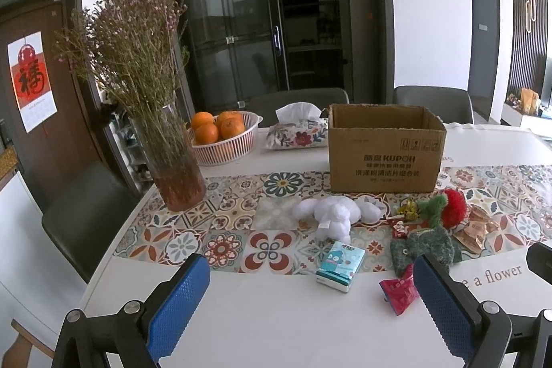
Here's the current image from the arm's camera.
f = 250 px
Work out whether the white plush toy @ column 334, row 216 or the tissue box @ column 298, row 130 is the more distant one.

The tissue box

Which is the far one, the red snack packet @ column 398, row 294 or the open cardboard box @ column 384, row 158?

The open cardboard box

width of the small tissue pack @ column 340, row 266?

About 5.5 cm

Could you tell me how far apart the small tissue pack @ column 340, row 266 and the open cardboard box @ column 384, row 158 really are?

About 22.8 cm

